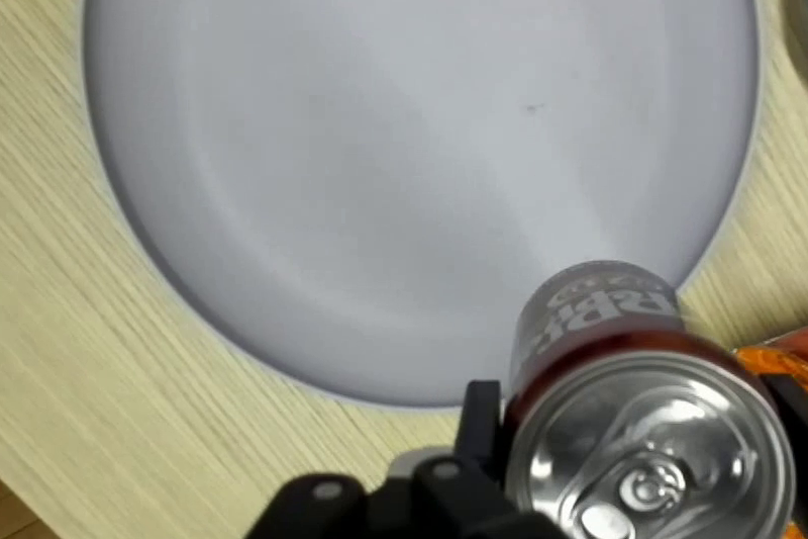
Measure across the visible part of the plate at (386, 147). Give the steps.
Real size ~ 25.3 cm
Opposite edges: (114, 194), (732, 194)
Size in the image = 732 - 114 = 618 px
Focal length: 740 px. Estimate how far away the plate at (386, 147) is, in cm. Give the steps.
Distance from the camera = focal length * real size / size in the image = 740 * 25.3 / 618 = 30.3 cm
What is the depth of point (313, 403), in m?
0.346
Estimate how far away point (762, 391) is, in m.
0.138
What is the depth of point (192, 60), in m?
0.294
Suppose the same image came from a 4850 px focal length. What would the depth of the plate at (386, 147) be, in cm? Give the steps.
Distance from the camera = focal length * real size / size in the image = 4850 * 25.3 / 618 = 198.6 cm
